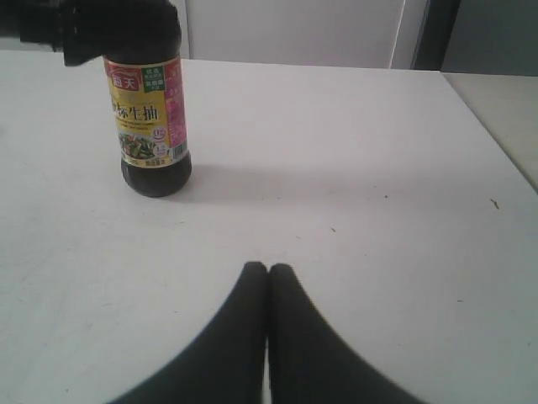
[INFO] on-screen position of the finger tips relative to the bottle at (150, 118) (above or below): below
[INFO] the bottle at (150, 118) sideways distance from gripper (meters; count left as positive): +0.094
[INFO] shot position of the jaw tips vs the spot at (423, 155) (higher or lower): lower
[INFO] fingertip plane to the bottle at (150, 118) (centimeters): 24.0
